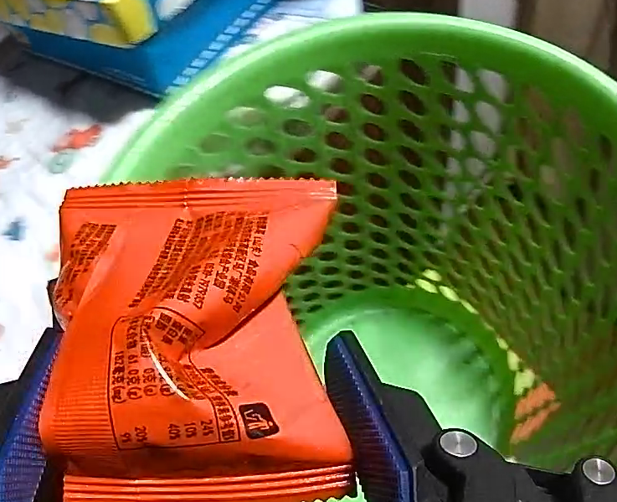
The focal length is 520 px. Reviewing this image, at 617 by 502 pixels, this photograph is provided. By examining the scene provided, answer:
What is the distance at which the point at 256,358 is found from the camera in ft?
0.341

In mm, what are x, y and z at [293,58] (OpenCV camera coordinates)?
(-5, -96, 248)

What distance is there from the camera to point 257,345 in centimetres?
10.7

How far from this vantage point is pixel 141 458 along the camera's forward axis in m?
0.085

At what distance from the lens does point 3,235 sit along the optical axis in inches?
10.83

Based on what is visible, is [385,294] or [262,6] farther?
[385,294]

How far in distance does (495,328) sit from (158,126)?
288 millimetres

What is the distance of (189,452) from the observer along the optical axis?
0.284ft

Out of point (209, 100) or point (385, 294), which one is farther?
point (385, 294)

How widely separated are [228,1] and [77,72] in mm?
142

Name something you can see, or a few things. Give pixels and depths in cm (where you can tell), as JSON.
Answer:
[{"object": "orange snack packet", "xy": [192, 347], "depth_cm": 10.2}, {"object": "green mesh basket", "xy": [568, 204]}]

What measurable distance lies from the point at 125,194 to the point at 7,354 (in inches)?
6.21

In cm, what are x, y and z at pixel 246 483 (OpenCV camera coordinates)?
(-1.0, 4.3, 9.0)

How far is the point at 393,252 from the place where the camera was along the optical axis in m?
0.381

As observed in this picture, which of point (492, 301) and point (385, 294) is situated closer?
point (492, 301)

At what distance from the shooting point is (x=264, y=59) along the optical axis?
9.59 inches

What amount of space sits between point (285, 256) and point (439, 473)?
65mm

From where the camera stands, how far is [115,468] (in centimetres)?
8.5
